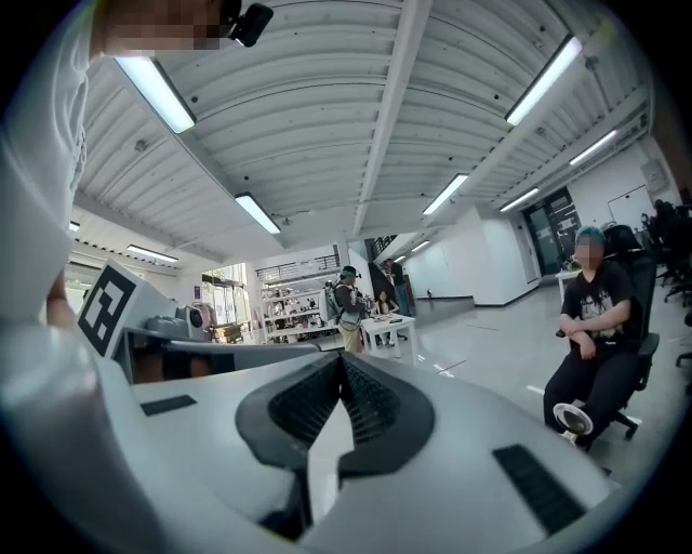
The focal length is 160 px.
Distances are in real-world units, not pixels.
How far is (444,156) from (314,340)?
14.920 feet

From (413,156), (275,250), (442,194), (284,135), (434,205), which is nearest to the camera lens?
(284,135)

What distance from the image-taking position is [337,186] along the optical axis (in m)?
2.430

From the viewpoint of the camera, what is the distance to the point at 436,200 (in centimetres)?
249.2

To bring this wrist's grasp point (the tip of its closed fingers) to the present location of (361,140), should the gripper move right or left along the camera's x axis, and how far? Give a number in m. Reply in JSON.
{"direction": "right", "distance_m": 0.202}

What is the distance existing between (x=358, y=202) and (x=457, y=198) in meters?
2.063

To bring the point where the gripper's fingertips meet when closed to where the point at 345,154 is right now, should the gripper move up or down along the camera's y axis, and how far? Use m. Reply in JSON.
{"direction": "up", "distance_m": 1.560}

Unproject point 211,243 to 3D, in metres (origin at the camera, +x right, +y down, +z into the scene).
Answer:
(-3.097, -0.675, 3.121)

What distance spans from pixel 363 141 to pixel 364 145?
72 mm

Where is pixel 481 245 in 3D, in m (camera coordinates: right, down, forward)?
(3.751, -0.771, 3.672)

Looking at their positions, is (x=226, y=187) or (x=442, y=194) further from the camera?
(x=442, y=194)

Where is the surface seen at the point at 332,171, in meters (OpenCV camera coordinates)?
(-0.178, -1.430, 2.071)

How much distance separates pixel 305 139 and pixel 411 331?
8.347 ft

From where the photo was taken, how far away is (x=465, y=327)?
2.913 metres

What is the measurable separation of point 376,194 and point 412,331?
7.896ft

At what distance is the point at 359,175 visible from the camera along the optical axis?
2254 mm

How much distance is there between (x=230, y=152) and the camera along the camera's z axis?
131.6cm

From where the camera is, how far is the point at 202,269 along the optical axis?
4.028 m

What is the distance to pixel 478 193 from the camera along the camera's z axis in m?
3.038

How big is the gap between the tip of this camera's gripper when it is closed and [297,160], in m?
2.275

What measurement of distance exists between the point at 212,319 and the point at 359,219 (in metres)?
6.067

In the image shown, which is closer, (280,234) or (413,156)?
(413,156)

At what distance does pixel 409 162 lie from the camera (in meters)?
2.072

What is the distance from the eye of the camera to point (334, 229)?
407.4cm

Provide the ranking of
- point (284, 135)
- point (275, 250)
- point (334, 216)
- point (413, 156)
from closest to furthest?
point (284, 135), point (413, 156), point (334, 216), point (275, 250)

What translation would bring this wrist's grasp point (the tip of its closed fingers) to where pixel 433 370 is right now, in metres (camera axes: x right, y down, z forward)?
(1.149, 1.214, 1.674)

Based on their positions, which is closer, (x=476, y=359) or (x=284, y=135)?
(x=284, y=135)
